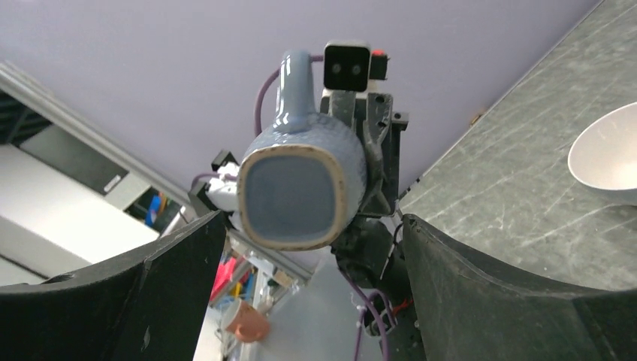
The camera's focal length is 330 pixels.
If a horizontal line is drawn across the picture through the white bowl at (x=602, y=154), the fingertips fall below it.
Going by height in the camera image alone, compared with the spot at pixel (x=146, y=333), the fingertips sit higher.
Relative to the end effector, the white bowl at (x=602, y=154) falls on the right.
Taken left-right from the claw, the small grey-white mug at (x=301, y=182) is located 0.3cm to the left.
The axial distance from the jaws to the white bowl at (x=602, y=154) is 17.5cm.
